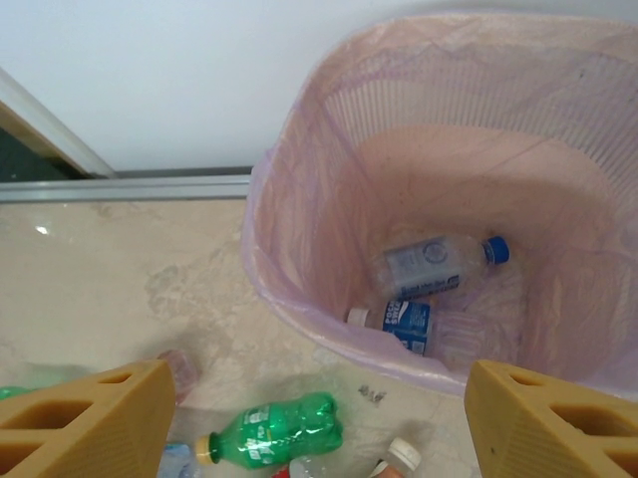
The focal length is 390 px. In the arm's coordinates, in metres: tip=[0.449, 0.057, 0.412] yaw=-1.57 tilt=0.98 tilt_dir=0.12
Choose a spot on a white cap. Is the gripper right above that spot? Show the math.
White cap: at (400, 448)
Spot straight below the gripper: (383, 434)
Error right in the image ≈ 0.017 m
Error up in the image ≈ -0.014 m
Image right, in the arm's axes = (cos(yaw), sin(yaw)) = (cos(-1.57), sin(-1.57)) = (0.001, -1.000)
Image up, in the arm's axes = (-sin(yaw), cos(yaw)) = (1.000, 0.001)
Move = error right × image right + error up × image up = 0.017 × (0.001, -1.000) + (-0.014) × (1.000, 0.001) = (-0.014, -0.017) m
Target = tip + move = (0.449, 0.057) + (-0.014, -0.017) = (0.435, 0.040) m
Length of the move = √((-0.014)² + (-0.017)²) = 0.022 m
Lined up (within 0.02 m)? 0.022 ≥ 0.02, so no
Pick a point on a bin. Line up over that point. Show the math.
Bin: at (479, 124)
Spot straight below the gripper: (383, 434)
Error right in the image ≈ 0.111 m
Error up in the image ≈ 0.238 m
Image right, in the arm's axes = (cos(yaw), sin(yaw)) = (cos(-1.57), sin(-1.57)) = (0.001, -1.000)
Image up, in the arm's axes = (-sin(yaw), cos(yaw)) = (1.000, 0.001)
Move = error right × image right + error up × image up = 0.111 × (0.001, -1.000) + 0.238 × (1.000, 0.001) = (0.238, -0.111) m
Target = tip + move = (0.449, 0.057) + (0.238, -0.111) = (0.687, -0.054) m
Length of the move = √(0.238² + (-0.111)²) = 0.263 m
Already lined up (within 0.02 m)? 0.263 ≥ 0.02, so no
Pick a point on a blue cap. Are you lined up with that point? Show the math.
Blue cap: at (496, 251)
Spot straight below the gripper: (383, 434)
Error right in the image ≈ 0.149 m
Error up in the image ≈ 0.191 m
Image right, in the arm's axes = (cos(yaw), sin(yaw)) = (cos(-1.57), sin(-1.57)) = (0.001, -1.000)
Image up, in the arm's axes = (-sin(yaw), cos(yaw)) = (1.000, 0.001)
Move = error right × image right + error up × image up = 0.149 × (0.001, -1.000) + 0.191 × (1.000, 0.001) = (0.191, -0.149) m
Target = tip + move = (0.449, 0.057) + (0.191, -0.149) = (0.640, -0.092) m
Length of the move = √(0.191² + (-0.149)²) = 0.242 m
Lined up (within 0.02 m)? 0.242 ≥ 0.02, so no
